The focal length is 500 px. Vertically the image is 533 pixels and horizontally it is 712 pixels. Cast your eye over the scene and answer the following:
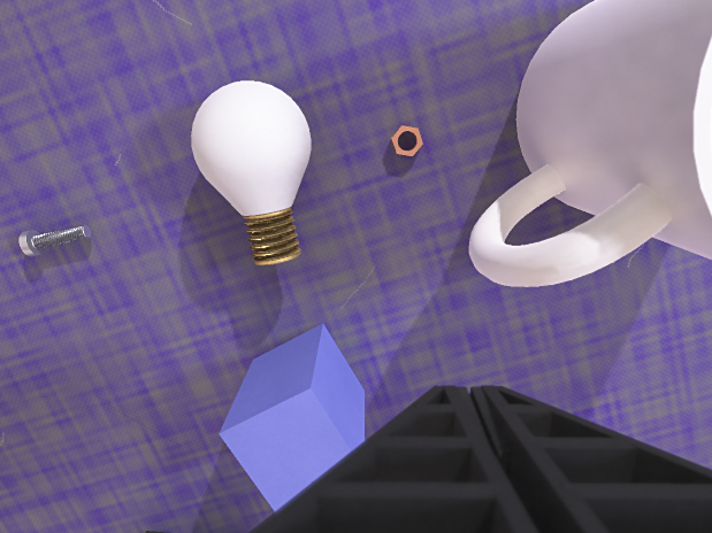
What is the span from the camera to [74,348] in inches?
7.92

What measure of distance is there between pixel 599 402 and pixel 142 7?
226 mm

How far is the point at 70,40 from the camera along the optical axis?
0.170 metres

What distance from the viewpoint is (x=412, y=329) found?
0.197 m

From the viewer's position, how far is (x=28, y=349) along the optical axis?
20.1 centimetres

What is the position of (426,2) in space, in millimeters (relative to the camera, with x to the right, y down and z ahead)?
(23, -87, 166)

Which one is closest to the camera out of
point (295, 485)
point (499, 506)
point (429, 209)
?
point (499, 506)

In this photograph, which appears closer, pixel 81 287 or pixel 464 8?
pixel 464 8

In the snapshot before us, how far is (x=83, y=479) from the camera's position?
0.218 m

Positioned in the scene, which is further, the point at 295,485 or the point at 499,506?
the point at 295,485

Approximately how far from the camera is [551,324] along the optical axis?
0.644 ft

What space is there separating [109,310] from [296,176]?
0.099m

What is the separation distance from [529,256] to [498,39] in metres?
0.095

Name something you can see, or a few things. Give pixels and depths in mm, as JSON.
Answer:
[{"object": "bulb", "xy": [255, 161], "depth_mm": 145}, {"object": "block", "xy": [296, 415], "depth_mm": 151}, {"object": "nut", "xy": [416, 145], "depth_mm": 173}, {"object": "mug", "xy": [615, 137], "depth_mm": 108}, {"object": "bolt", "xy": [40, 241], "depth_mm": 182}]

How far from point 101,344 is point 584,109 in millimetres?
189

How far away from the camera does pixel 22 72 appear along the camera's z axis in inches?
6.81

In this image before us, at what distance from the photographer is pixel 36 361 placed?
203mm

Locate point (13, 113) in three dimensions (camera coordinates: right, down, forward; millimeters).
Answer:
(-121, -54, 177)
